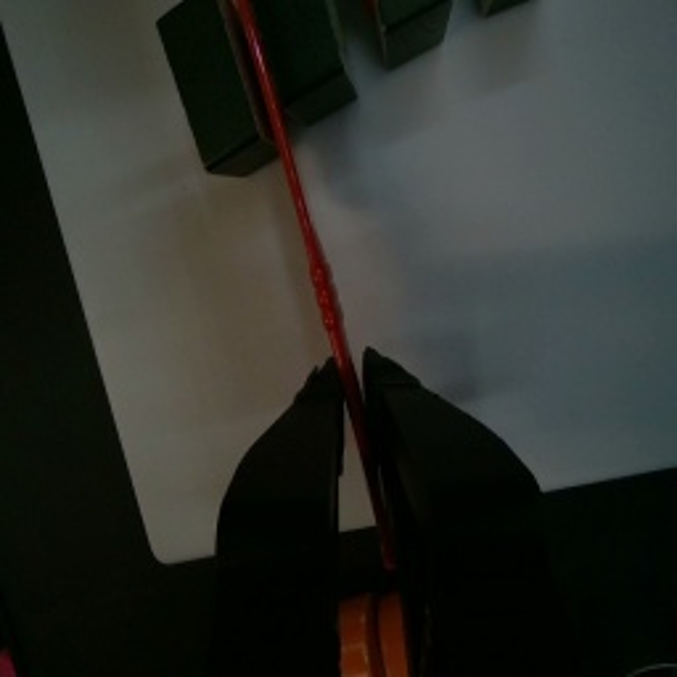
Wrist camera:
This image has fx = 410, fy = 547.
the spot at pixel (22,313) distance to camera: 7 in
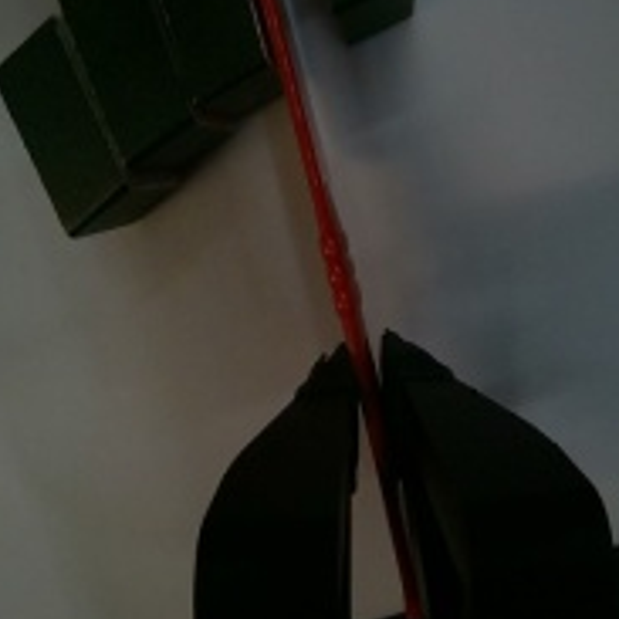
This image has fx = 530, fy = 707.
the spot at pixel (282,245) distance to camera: 7 in
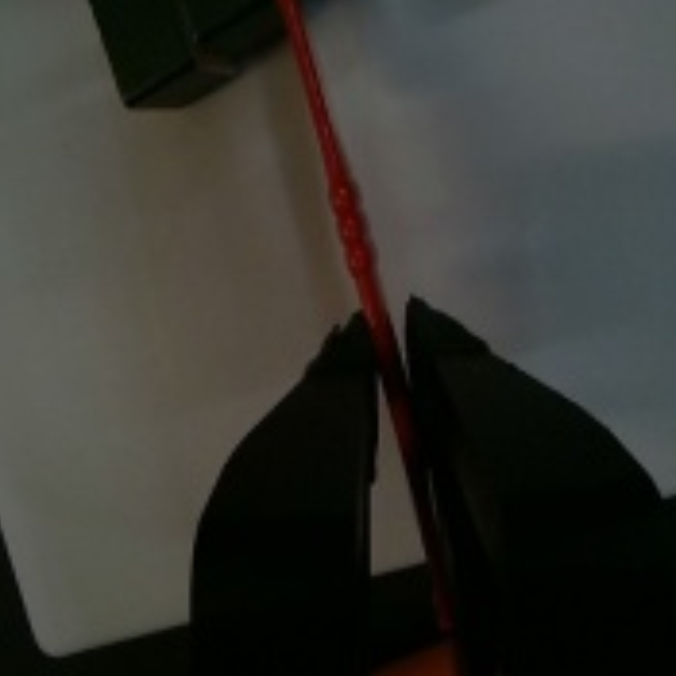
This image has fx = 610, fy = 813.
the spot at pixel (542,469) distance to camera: 3 in
